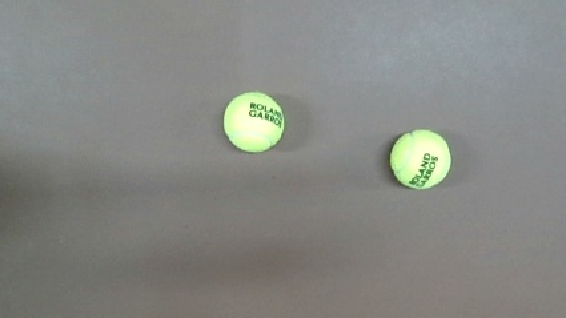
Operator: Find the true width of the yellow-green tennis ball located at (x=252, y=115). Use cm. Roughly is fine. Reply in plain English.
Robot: Measured across, the yellow-green tennis ball located at (x=252, y=115) comes to 7 cm.
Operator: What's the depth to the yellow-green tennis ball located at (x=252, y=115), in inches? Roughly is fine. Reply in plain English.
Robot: The yellow-green tennis ball located at (x=252, y=115) appears at a camera distance of 22 in.
